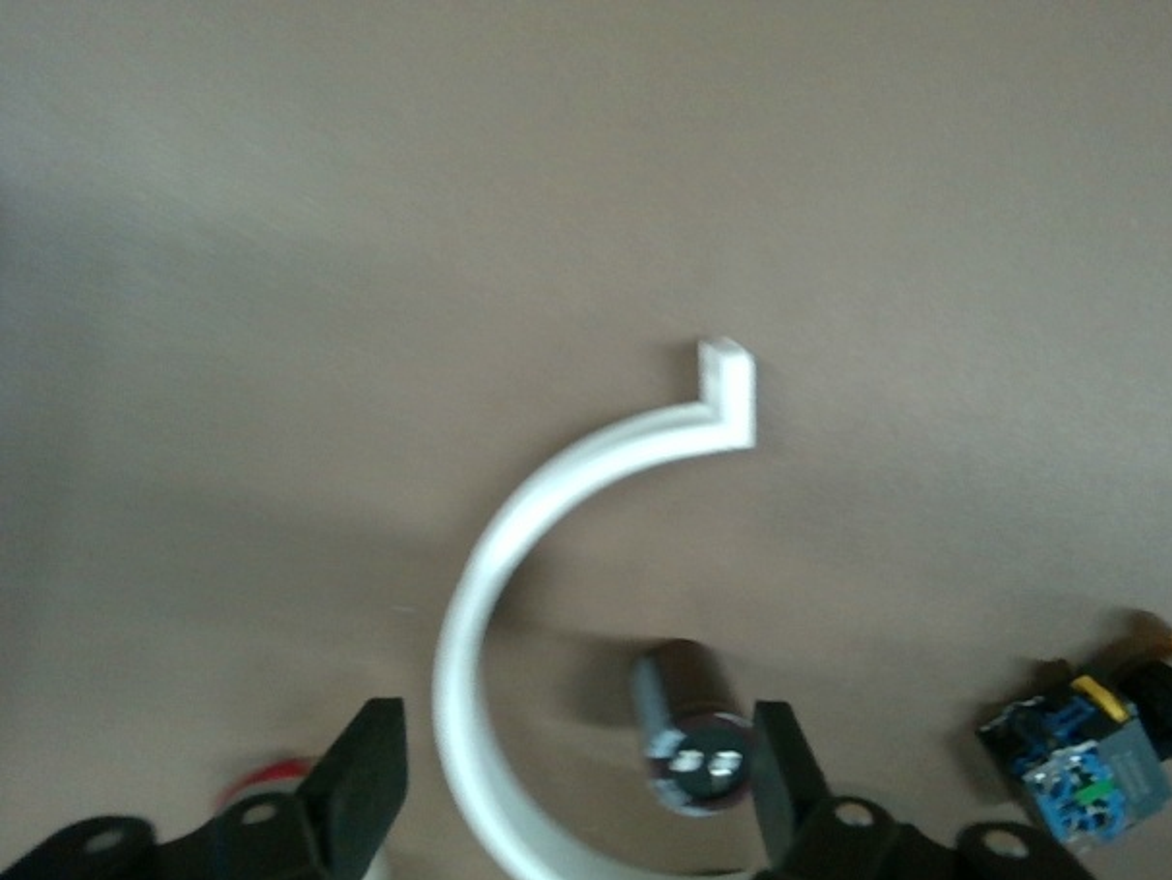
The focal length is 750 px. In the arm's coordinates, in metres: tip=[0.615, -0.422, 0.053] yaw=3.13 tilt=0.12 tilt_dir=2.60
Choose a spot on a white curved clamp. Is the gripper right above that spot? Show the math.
White curved clamp: at (461, 654)
Going straight down, the gripper lands at: (569, 650)
Gap right in the image ~ -0.029 m
Gap up in the image ~ 0.010 m
Image right, in the arm's axes = (cos(yaw), sin(yaw)) = (cos(3.13), sin(3.13)) = (-1.000, 0.012)
Image up, in the arm's axes = (-sin(yaw), cos(yaw)) = (-0.012, -1.000)
Move = gap right * image right + gap up * image up = -0.029 * (-1.000, 0.012) + 0.010 * (-0.012, -1.000) = (0.029, -0.010) m
New position = tip + move = (0.615, -0.422) + (0.029, -0.010) = (0.644, -0.432) m
Distance to move = sqrt(0.029**2 + (-0.010)**2) = 0.031 m
Lined up (within 0.02 m)? 0.031 >= 0.02, so no
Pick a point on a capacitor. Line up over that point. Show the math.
Capacitor: at (691, 730)
Going straight down, the gripper lands at: (569, 650)
Gap right in the image ~ 0.028 m
Gap up in the image ~ -0.005 m
Image right, in the arm's axes = (cos(yaw), sin(yaw)) = (cos(3.13), sin(3.13)) = (-1.000, 0.012)
Image up, in the arm's axes = (-sin(yaw), cos(yaw)) = (-0.012, -1.000)
Move = gap right * image right + gap up * image up = 0.028 * (-1.000, 0.012) + (-0.005) * (-0.012, -1.000) = (-0.028, 0.005) m
New position = tip + move = (0.615, -0.422) + (-0.028, 0.005) = (0.587, -0.417) m
Distance to move = sqrt((-0.028)**2 + 0.005**2) = 0.028 m
Lined up already (within 0.02 m)? 0.028 >= 0.02, so no
